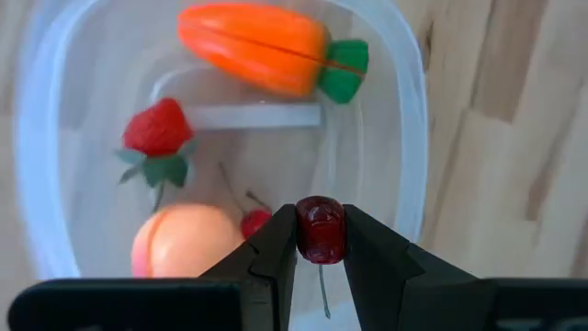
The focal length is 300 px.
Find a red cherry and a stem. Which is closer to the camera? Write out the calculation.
Red cherry: at (322, 226), depth: about 9.2 cm
Stem: at (325, 302), depth: about 18.7 cm
Depths: 9.2 < 18.7
Answer: red cherry
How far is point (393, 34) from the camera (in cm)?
17.4
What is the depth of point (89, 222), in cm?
15.7
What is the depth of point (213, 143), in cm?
16.4
